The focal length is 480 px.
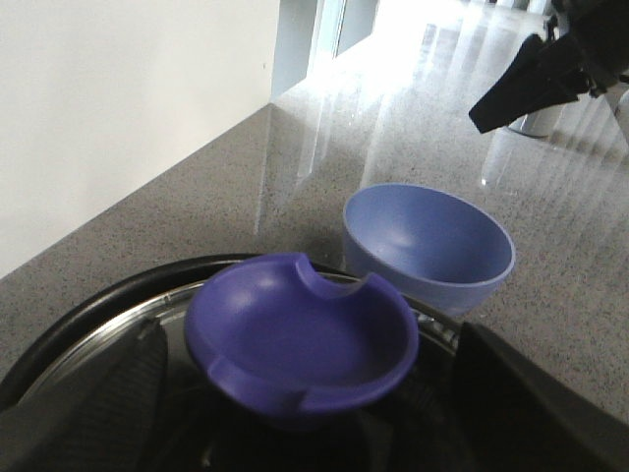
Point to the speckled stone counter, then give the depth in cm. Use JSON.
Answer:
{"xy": [205, 187], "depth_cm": 53.0}

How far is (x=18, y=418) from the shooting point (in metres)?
0.07

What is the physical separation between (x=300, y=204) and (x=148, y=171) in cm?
16.5

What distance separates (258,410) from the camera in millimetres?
114

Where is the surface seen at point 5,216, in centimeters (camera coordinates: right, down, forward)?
(-22.9, 0.0, 36.2)

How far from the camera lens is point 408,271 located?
18.01 inches

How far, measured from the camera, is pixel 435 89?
38.31 inches

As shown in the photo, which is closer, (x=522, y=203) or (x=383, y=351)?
(x=383, y=351)

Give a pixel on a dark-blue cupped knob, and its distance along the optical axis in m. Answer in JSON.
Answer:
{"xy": [295, 333], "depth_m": 0.134}

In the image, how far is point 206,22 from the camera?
53.0cm

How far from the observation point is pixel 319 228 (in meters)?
0.50

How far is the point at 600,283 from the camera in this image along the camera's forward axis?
514mm

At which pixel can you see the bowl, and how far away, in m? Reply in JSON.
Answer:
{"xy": [433, 241], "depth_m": 0.489}

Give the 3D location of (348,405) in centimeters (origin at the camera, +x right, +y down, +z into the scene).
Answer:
(0.8, 4.4, 11.2)

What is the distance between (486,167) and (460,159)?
37 mm

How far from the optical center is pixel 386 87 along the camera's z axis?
36.68 inches

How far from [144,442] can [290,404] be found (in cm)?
3.2

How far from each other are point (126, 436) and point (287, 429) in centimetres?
4.4

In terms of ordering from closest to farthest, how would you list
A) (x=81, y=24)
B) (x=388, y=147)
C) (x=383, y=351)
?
(x=383, y=351), (x=81, y=24), (x=388, y=147)

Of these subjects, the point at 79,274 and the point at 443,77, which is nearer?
the point at 79,274
